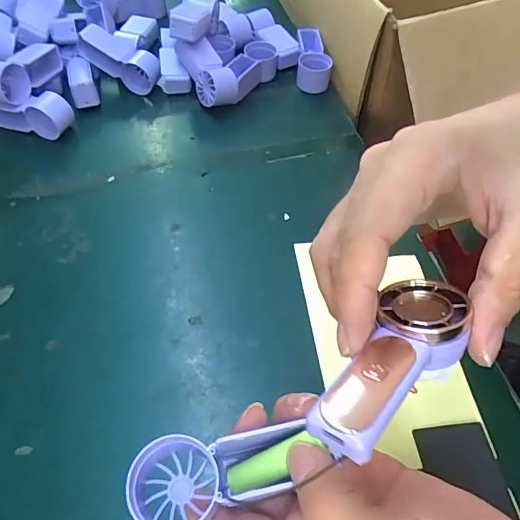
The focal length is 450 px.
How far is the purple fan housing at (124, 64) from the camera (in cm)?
52.0
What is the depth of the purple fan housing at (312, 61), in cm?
54.8
